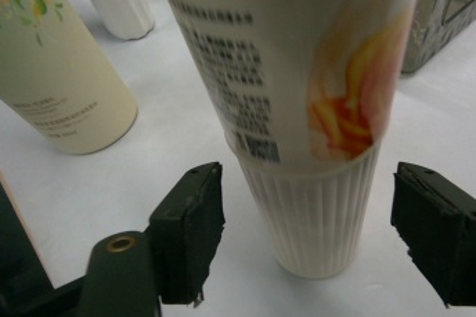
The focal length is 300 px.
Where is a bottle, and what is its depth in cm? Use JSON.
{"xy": [54, 79], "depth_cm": 20.5}
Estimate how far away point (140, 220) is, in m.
0.215
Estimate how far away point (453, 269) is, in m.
0.071
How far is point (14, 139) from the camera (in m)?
0.284
